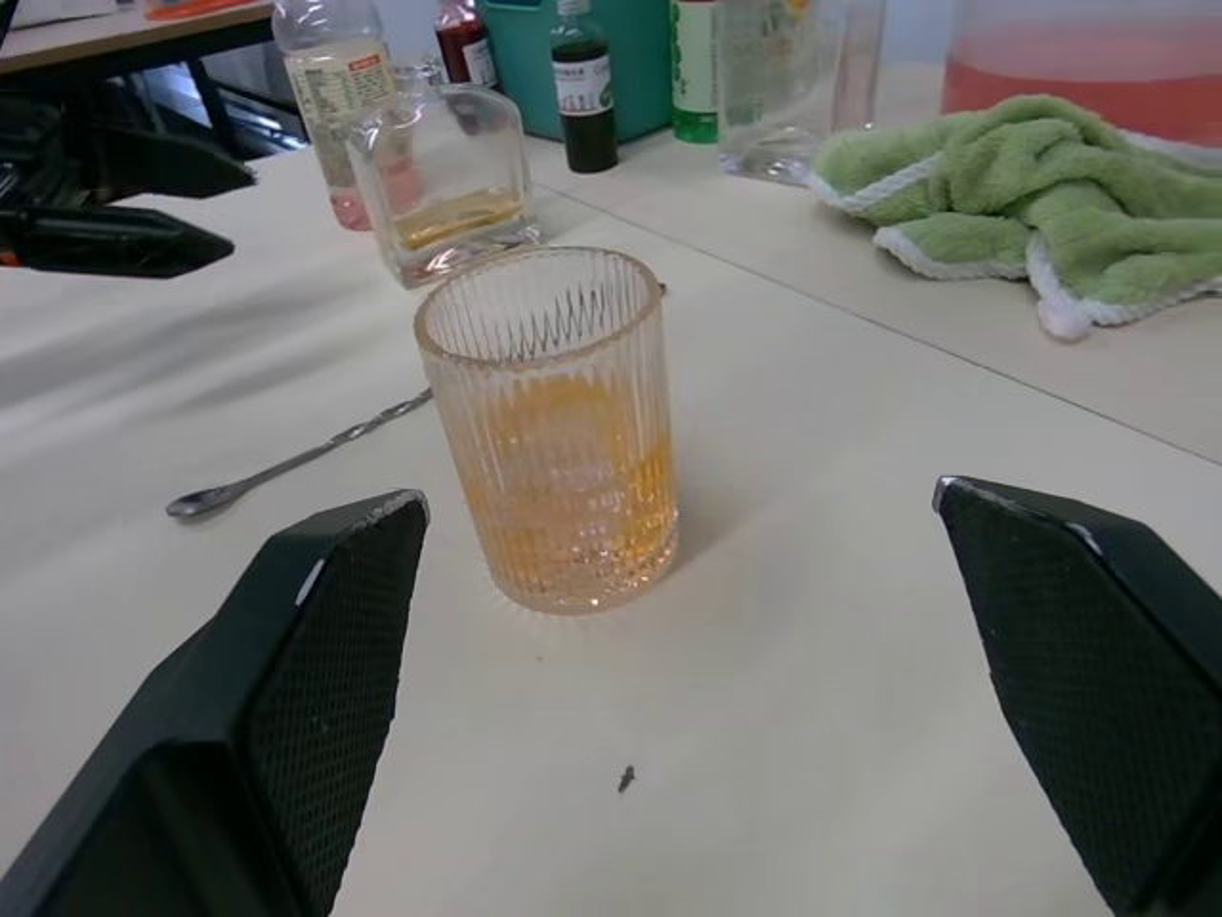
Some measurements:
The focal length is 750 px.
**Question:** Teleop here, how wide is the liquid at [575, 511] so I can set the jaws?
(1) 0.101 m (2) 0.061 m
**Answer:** (2)

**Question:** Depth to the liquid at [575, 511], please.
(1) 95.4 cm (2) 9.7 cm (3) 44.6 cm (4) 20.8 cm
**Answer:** (4)

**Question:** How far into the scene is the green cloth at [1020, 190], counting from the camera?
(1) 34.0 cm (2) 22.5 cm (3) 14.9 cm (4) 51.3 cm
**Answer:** (1)

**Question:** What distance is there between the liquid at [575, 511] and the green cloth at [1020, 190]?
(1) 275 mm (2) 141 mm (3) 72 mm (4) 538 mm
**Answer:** (1)

